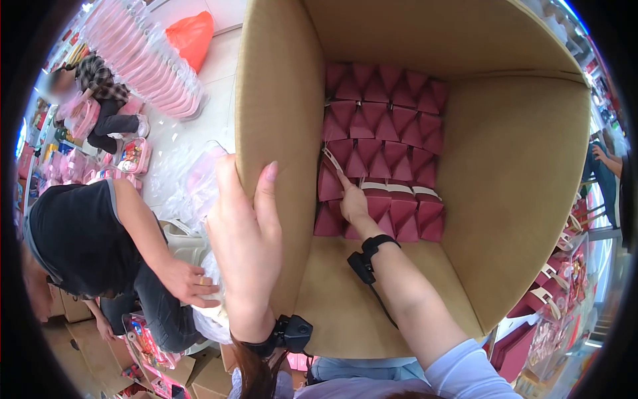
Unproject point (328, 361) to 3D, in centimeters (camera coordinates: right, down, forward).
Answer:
(0.7, 39.3, 38.8)

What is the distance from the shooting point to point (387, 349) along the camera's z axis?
0.961 feet

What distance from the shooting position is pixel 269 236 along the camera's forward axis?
0.529 feet

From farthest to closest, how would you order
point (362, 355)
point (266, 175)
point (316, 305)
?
point (316, 305) → point (362, 355) → point (266, 175)

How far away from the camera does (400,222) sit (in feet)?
1.871

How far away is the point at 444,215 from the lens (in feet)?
1.833

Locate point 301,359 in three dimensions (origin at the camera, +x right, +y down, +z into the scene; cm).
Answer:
(-9.1, 60.5, 60.0)

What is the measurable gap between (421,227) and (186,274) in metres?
0.619

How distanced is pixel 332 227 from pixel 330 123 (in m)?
0.323

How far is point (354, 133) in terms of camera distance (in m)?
0.618

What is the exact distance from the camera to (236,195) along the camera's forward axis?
142mm

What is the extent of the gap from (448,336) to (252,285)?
24.3cm

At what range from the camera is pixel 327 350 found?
292 millimetres

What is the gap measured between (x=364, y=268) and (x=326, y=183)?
0.812 ft

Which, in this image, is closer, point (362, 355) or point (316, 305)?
point (362, 355)

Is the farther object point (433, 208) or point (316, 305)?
point (433, 208)

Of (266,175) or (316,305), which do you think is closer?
(266,175)

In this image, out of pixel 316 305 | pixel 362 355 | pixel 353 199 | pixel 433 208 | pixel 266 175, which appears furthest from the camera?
pixel 433 208

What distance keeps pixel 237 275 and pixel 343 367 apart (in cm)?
41.1

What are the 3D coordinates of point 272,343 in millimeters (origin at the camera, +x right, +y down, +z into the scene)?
(-65, 173, 197)

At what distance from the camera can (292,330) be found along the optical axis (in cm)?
19.9

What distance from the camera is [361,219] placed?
40.4 cm

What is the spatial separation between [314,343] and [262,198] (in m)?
0.294
